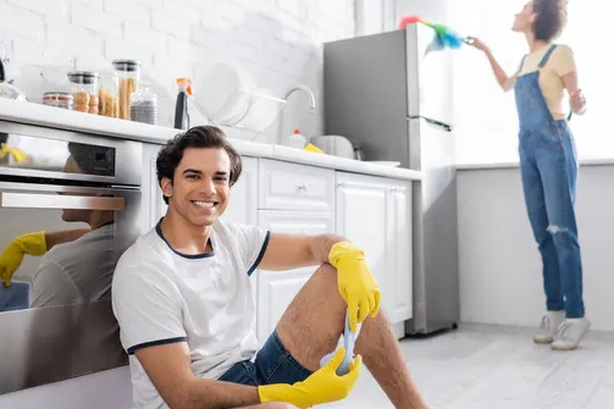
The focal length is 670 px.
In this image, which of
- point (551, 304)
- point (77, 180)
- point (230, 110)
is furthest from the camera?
point (551, 304)

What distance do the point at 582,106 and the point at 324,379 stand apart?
8.50 ft

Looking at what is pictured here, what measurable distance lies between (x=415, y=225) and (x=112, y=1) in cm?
191

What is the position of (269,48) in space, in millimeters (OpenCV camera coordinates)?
(-192, -793, 3428)

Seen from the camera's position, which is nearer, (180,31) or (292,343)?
(292,343)

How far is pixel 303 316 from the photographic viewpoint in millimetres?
1518

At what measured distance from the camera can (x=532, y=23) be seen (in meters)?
3.49

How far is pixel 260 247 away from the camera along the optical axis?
1692 millimetres

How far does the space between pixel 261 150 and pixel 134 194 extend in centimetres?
60

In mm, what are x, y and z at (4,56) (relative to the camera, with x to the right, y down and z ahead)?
(-929, -453, 2068)

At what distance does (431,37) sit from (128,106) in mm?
2004

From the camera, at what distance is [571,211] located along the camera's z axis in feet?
11.0

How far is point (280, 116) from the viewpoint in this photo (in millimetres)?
3519

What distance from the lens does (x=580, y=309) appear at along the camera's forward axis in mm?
3303

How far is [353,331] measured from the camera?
4.87ft

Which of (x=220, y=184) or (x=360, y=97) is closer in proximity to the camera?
(x=220, y=184)

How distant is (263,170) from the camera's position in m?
2.32

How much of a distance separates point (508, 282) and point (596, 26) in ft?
5.17

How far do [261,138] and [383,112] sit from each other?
0.74 meters

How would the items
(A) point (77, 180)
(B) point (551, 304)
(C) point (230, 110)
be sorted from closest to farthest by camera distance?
(A) point (77, 180) → (C) point (230, 110) → (B) point (551, 304)

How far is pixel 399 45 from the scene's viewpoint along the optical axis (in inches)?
143

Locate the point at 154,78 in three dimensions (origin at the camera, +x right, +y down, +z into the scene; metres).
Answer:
(-0.61, -0.50, 2.68)

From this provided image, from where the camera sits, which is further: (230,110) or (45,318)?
(230,110)
